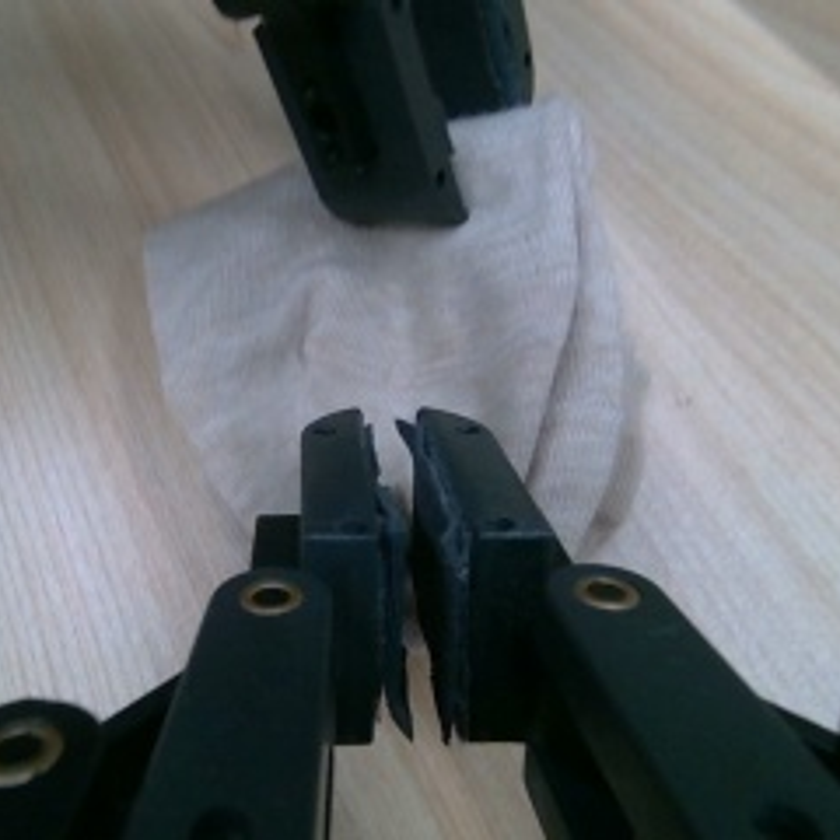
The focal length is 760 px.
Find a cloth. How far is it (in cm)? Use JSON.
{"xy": [407, 330], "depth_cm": 12.0}
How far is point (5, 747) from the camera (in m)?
0.054
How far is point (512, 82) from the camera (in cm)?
13.7
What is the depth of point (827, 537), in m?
0.131
